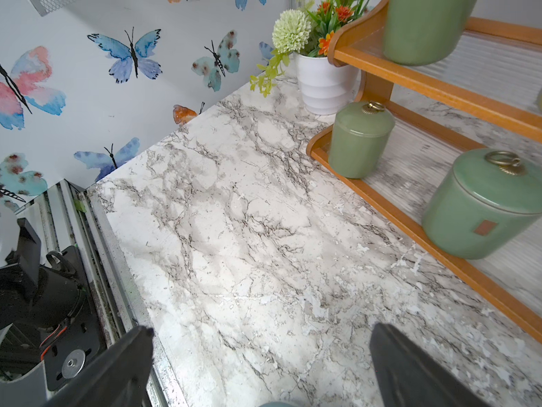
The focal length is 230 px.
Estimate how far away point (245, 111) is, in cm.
54.6
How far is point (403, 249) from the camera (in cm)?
30.5
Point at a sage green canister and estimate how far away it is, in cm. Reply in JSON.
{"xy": [494, 194], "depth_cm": 20.9}
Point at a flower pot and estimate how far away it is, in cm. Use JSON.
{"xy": [327, 81], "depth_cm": 40.0}
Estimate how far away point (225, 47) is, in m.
0.61
